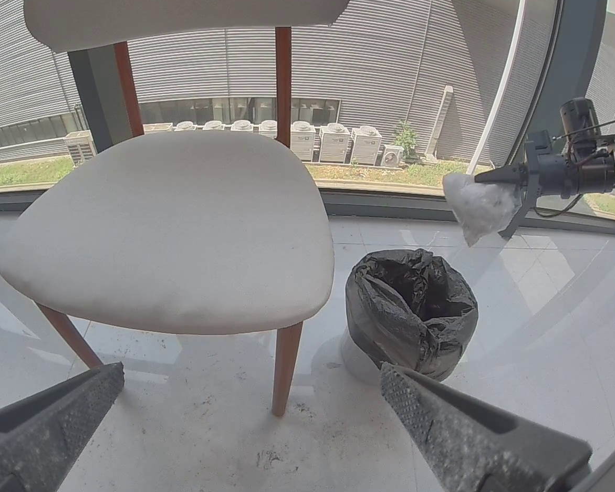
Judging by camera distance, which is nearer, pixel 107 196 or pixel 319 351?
pixel 107 196

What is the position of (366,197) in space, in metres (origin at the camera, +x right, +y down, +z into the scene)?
(0.224, -0.179, 1.033)

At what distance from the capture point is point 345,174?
100.1cm

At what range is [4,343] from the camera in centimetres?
36.7

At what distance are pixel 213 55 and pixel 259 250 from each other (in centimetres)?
72.0

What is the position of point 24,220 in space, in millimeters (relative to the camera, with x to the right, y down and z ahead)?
(-334, -29, 215)

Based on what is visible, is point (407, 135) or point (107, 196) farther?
point (407, 135)

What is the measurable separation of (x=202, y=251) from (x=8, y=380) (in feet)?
2.003

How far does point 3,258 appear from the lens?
0.177m

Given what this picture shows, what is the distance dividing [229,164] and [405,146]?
2.597 ft

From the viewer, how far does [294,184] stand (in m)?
0.320

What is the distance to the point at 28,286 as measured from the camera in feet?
0.555

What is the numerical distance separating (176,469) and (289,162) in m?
0.520

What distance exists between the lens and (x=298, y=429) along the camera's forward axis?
44.5 centimetres

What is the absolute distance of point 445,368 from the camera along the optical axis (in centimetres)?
39.3

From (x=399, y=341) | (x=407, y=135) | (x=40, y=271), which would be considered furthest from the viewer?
(x=407, y=135)

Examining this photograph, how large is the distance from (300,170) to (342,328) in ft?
1.307

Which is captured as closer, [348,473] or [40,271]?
[40,271]

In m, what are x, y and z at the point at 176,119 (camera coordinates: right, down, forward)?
(-0.411, -0.417, 0.764)

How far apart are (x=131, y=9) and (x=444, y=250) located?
1.067 metres

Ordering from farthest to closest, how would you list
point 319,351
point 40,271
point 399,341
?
point 319,351
point 399,341
point 40,271

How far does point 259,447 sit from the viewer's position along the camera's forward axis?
407 mm

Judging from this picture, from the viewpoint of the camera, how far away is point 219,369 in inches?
19.08
